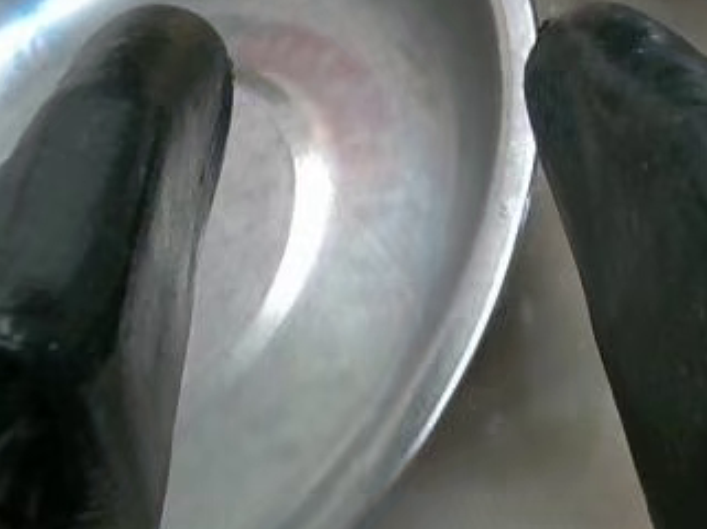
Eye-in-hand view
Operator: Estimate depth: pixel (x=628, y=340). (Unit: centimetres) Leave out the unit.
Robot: 7.7
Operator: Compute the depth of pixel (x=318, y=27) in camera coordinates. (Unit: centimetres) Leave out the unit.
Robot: 17.1
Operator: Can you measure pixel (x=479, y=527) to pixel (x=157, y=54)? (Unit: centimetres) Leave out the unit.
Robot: 7.1
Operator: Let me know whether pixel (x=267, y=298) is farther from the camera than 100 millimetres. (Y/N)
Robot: Y.
